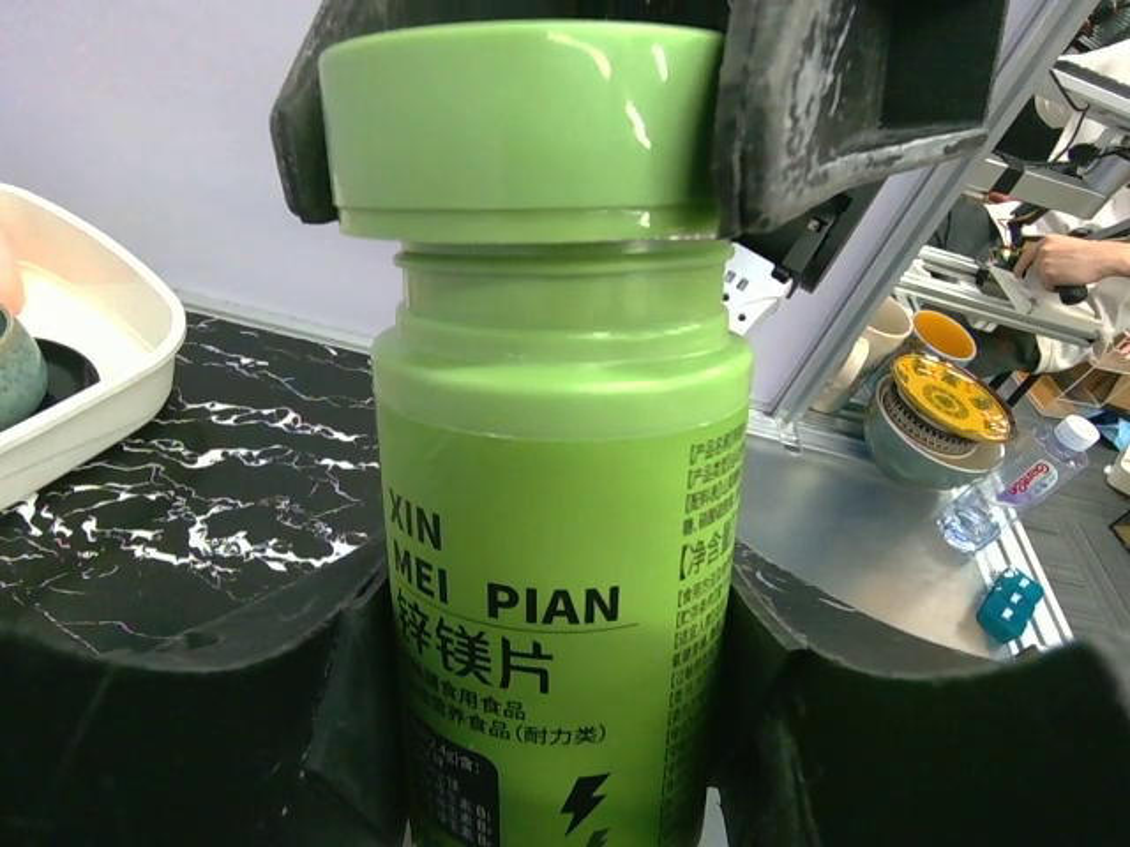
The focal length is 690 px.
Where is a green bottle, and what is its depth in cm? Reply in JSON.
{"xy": [562, 371], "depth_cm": 7.2}
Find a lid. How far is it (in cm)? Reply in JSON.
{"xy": [943, 392], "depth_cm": 77.1}
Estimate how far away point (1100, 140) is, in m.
0.697
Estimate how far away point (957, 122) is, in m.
0.090
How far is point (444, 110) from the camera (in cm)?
6.2
